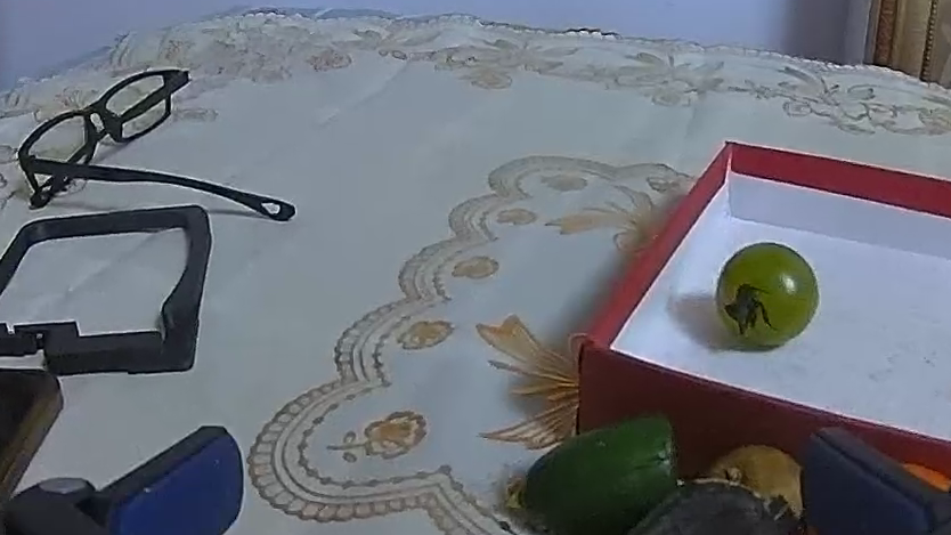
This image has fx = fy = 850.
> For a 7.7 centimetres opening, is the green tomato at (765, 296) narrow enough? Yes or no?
Yes.
